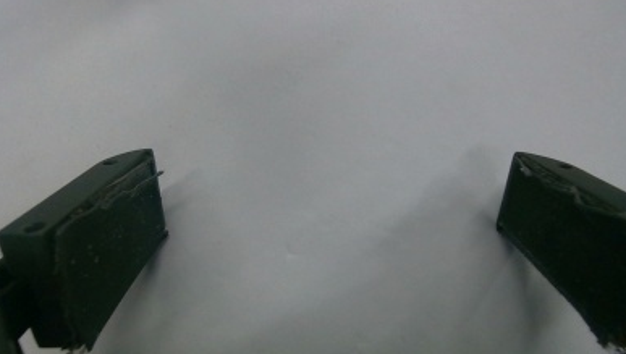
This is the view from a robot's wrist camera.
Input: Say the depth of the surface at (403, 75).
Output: 11.9 centimeters
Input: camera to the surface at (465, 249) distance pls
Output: 9.7 centimeters
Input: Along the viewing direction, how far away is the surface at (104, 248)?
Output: 6.6 centimeters
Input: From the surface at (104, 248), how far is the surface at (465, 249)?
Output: 8.7 centimeters
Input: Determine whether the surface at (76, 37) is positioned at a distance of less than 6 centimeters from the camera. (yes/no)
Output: No
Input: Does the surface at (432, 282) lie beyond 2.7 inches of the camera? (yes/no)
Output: Yes
